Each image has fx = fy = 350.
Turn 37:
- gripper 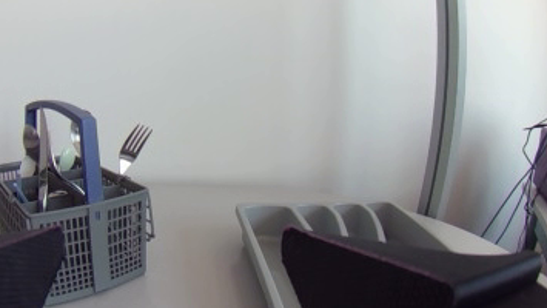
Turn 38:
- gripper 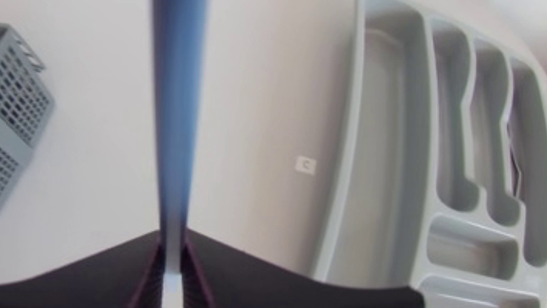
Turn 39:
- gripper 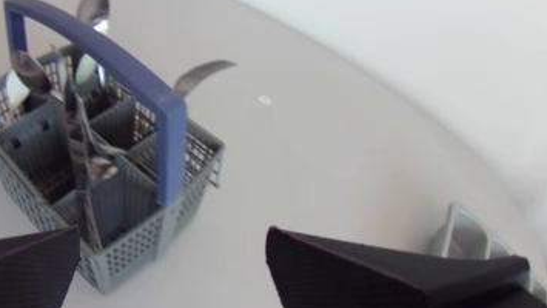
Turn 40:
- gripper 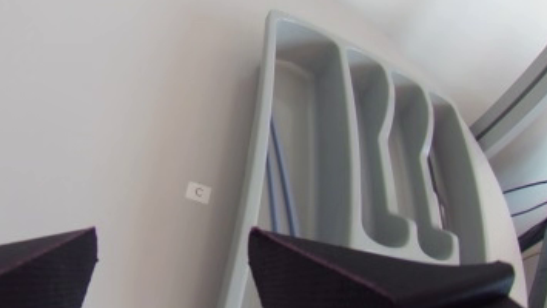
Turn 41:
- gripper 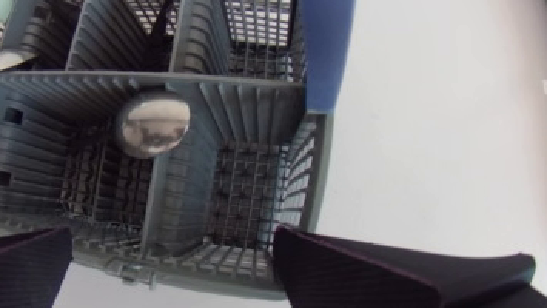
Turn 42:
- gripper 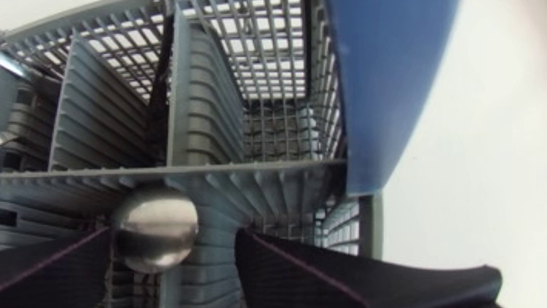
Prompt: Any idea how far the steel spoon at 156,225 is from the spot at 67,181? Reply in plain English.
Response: The spot at 67,181 lies at a distance from the steel spoon at 156,225 of about 1.5 inches.

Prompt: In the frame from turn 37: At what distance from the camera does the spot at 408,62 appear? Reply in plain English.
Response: In camera coordinates, the spot at 408,62 has a depth of 35.2 inches.

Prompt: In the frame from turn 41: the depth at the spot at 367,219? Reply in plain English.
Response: The spot at 367,219 sits 12.5 inches from the camera.

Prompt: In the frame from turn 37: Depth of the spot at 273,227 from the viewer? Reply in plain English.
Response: The distance between the lens and the spot at 273,227 is 21.4 inches.

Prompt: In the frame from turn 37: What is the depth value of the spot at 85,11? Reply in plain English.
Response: The spot at 85,11 is at a depth of 25.7 inches.

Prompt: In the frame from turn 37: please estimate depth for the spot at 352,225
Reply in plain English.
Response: By my estimate, the spot at 352,225 is 22.8 inches from the camera.

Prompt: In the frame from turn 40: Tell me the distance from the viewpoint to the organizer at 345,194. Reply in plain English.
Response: The distance between the lens and the organizer at 345,194 is 10.9 inches.

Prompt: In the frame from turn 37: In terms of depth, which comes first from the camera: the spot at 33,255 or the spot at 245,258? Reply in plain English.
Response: Of the spot at 33,255 and the spot at 245,258, nearest the camera position is the spot at 33,255.

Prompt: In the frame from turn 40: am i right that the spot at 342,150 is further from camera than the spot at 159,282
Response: yes

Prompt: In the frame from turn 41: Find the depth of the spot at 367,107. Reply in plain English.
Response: Measured from the camera, the spot at 367,107 is 12.9 inches away.

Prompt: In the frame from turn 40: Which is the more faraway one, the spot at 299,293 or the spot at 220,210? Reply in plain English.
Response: Between the spot at 299,293 and the spot at 220,210, the object deeper in the scene is the spot at 220,210.

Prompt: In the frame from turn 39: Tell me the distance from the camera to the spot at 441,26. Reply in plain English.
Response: The photo places the spot at 441,26 at a depth of 23.7 inches.

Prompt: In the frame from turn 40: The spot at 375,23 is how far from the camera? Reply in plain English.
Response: The spot at 375,23 appears at a camera distance of 26.5 inches.

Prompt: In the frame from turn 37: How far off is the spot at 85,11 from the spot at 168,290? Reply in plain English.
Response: The distance from the spot at 168,290 to the spot at 85,11 is 24.7 inches.

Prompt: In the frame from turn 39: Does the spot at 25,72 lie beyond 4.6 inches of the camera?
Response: yes

